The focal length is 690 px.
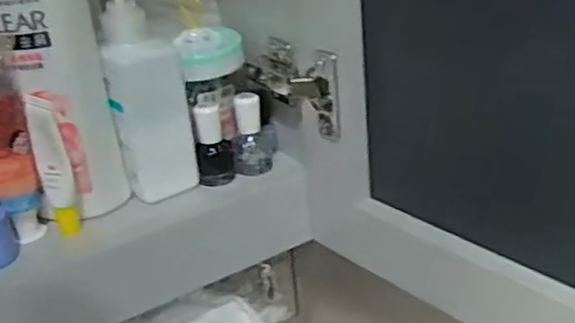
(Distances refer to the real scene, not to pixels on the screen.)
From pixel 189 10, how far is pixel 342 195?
0.595 ft

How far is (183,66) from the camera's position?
0.482 m

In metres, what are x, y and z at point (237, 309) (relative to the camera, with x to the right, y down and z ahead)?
(-0.042, 0.122, 0.566)

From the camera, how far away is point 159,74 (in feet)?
1.528

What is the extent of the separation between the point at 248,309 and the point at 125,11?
0.254m

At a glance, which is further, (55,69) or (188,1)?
(188,1)

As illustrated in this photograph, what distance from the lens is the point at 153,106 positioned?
476 mm

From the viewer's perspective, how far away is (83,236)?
1.521ft

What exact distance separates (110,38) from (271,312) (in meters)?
0.275

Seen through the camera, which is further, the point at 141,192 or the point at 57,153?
the point at 141,192

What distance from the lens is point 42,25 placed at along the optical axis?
43.4cm

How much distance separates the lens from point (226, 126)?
1.724 feet

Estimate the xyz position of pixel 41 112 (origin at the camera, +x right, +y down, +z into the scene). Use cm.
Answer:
(-15.7, -3.1, 44.1)

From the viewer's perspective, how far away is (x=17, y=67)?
0.424 meters

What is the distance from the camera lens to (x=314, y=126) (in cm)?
50.0

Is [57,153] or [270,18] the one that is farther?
[270,18]

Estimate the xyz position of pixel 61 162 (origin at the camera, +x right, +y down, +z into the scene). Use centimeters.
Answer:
(-14.9, 0.1, 45.6)

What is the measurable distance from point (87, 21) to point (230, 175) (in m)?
0.150

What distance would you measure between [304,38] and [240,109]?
0.075m

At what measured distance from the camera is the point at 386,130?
484mm

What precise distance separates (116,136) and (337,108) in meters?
0.159
